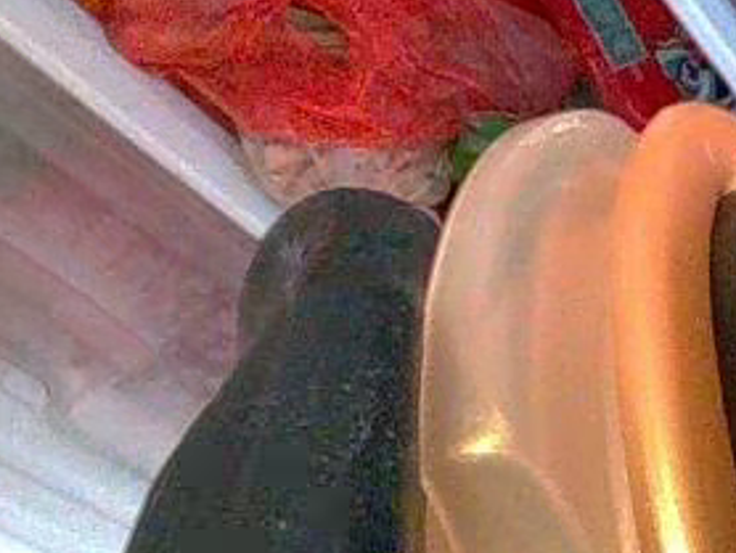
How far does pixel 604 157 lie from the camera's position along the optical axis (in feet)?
0.327

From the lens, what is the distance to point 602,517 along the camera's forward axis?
0.070m

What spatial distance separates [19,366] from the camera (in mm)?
583

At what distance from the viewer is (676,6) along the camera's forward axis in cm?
33.0

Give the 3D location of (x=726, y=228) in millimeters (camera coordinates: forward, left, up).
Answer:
(86, -29, 4)

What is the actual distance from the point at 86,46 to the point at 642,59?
228 millimetres

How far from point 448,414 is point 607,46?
40.2 cm

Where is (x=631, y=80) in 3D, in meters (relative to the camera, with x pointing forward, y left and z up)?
(0.455, -0.114, 0.085)

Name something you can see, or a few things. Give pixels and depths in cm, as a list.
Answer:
- orange plate (607,511): 7.0 cm

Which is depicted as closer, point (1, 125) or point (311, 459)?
point (311, 459)

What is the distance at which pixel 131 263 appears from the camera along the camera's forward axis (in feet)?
1.629

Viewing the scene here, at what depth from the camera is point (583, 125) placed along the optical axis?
4.11 inches

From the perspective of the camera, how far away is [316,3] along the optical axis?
0.399 m

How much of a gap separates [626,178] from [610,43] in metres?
0.382

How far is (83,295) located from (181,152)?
0.139 meters

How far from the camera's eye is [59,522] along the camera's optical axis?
0.630 metres

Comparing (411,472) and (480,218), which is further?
(480,218)
